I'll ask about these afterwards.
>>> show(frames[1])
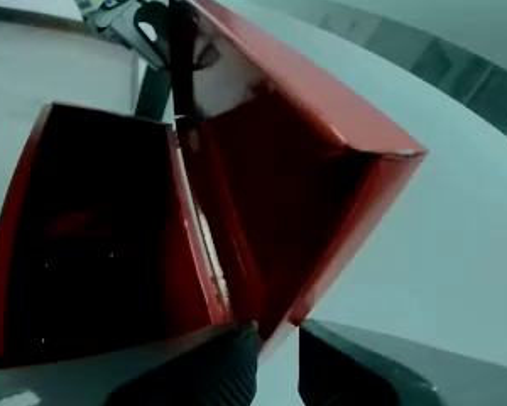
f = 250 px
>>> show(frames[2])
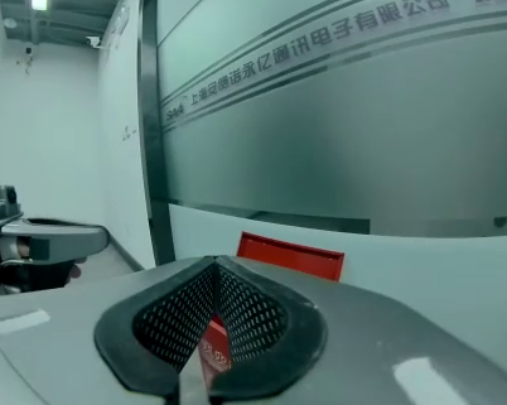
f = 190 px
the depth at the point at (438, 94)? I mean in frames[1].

16.2 cm

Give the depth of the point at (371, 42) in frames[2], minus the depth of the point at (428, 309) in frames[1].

19.7 cm

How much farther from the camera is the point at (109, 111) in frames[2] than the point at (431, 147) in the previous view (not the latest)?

156.4 cm

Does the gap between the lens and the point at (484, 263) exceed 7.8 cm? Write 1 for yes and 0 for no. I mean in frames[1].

1

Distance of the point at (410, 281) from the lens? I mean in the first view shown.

17.0 cm

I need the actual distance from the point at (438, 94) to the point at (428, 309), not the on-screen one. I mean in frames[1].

16.6 cm

